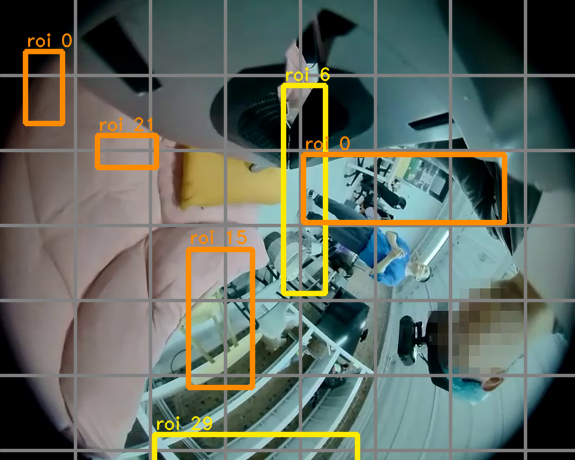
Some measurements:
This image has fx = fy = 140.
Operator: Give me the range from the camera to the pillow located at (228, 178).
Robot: About 0.35 meters.
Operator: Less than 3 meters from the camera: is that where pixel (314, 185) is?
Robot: Yes.
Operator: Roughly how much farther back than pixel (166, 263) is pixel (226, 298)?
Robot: 1.32 meters farther.
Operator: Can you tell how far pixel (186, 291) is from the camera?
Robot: I'd say 0.27 meters.
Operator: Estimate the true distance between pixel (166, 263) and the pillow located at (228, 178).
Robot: About 0.27 meters apart.
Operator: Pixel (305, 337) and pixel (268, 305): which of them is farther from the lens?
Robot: Pixel (268, 305) sits farther back.
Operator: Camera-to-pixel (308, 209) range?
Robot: Estimated at 1.93 meters.
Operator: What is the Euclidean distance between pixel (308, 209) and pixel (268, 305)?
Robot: About 1.74 meters, straight-line.
